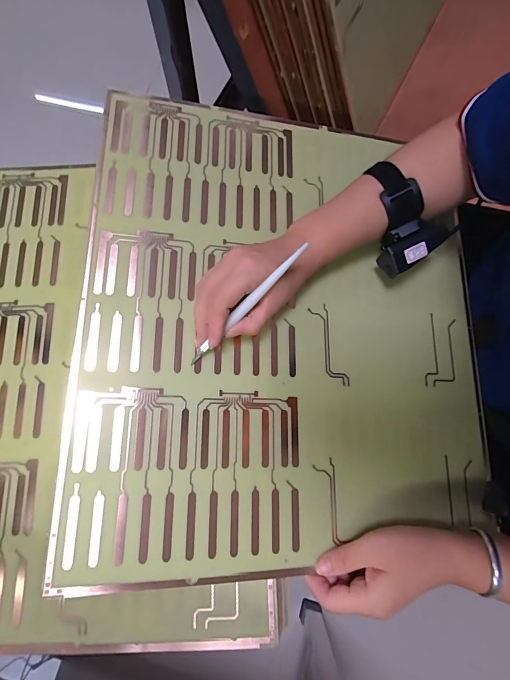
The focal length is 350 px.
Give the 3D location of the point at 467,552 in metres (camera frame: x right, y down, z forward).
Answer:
(0.183, 0.182, 0.301)

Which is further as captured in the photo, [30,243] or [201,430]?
[30,243]

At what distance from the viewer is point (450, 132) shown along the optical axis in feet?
1.085

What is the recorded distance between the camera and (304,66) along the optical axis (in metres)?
0.519

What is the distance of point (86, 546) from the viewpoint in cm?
28.4

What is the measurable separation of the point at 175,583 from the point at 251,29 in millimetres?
650

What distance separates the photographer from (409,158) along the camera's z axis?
13.29 inches

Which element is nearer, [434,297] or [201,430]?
[201,430]

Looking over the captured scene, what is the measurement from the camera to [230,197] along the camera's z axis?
0.389 m

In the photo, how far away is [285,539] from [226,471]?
8.3cm

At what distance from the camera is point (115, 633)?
303 mm

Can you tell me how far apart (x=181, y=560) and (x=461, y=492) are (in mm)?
293

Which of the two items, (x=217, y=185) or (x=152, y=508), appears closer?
(x=152, y=508)

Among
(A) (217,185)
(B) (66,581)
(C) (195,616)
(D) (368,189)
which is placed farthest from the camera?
(A) (217,185)

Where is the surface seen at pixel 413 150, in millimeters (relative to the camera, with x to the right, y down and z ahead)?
(154, -183, 339)

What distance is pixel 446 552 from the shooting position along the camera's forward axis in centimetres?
29.9

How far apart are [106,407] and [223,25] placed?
0.505 meters

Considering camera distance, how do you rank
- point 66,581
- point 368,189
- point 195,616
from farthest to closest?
point 368,189, point 195,616, point 66,581

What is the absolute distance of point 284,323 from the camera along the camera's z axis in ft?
1.201

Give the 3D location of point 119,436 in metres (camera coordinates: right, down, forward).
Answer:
(-0.119, 0.085, 0.307)

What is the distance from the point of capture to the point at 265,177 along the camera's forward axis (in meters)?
0.399

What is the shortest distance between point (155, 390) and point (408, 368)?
0.272 metres

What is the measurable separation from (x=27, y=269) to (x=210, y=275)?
0.220 m
